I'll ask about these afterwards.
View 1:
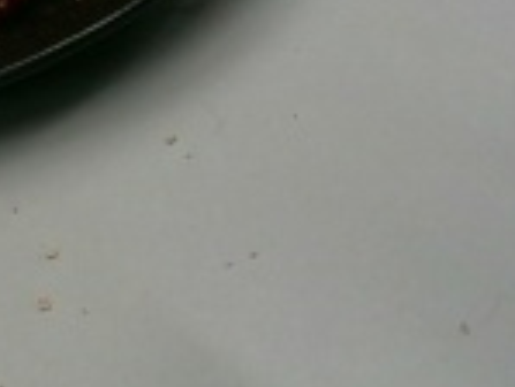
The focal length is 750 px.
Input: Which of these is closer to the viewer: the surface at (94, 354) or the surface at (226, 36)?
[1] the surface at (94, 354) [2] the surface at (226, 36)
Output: [1] the surface at (94, 354)
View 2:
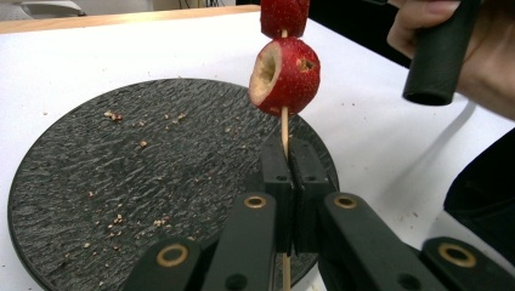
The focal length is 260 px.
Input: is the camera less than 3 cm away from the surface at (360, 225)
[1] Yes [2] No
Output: [2] No
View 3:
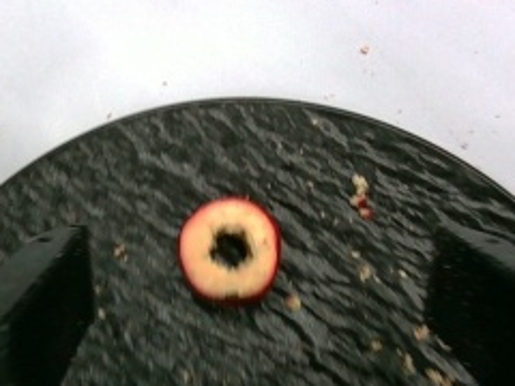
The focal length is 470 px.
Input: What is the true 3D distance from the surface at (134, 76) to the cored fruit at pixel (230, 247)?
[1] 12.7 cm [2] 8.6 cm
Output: [2] 8.6 cm
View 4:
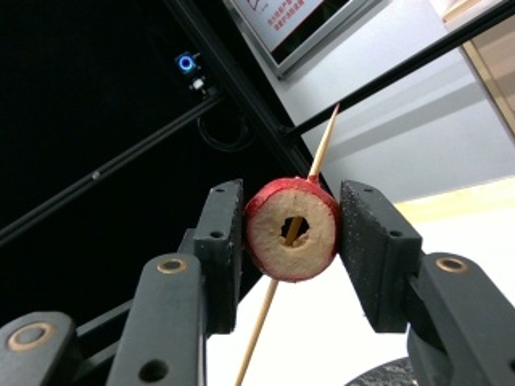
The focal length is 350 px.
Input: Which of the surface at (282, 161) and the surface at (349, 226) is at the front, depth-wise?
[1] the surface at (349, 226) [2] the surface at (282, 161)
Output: [1] the surface at (349, 226)
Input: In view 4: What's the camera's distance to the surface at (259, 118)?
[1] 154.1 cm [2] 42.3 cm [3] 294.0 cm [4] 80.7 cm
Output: [1] 154.1 cm
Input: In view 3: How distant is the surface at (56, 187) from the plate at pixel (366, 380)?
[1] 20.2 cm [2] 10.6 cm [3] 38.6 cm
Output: [2] 10.6 cm
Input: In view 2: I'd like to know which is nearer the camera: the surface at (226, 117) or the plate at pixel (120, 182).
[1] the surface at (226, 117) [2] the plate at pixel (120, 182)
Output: [2] the plate at pixel (120, 182)
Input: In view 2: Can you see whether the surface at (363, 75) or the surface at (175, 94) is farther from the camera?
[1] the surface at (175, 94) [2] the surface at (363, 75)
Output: [2] the surface at (363, 75)
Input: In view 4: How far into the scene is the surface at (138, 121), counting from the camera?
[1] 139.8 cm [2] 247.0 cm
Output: [1] 139.8 cm
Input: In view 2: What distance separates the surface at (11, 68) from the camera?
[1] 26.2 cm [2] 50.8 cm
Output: [1] 26.2 cm
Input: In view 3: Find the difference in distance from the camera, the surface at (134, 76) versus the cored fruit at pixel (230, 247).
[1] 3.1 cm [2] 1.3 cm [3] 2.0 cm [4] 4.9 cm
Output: [4] 4.9 cm
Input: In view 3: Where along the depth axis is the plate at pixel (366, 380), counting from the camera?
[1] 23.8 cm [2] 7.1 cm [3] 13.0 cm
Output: [3] 13.0 cm
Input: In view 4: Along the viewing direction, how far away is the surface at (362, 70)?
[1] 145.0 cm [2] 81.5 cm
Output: [1] 145.0 cm
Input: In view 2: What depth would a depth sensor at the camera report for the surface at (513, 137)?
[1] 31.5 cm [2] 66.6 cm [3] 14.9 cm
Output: [3] 14.9 cm
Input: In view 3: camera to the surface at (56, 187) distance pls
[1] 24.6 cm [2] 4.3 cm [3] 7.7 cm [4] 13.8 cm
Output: [4] 13.8 cm
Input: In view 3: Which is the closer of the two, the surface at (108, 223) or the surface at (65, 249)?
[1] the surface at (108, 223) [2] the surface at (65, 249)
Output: [2] the surface at (65, 249)
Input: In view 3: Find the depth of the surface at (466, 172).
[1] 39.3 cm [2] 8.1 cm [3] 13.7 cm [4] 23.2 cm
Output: [3] 13.7 cm
